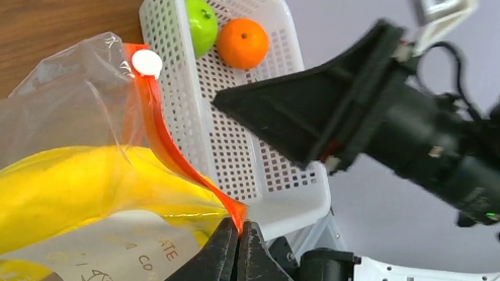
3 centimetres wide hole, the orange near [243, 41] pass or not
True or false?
false
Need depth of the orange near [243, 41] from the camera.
around 57.0 centimetres
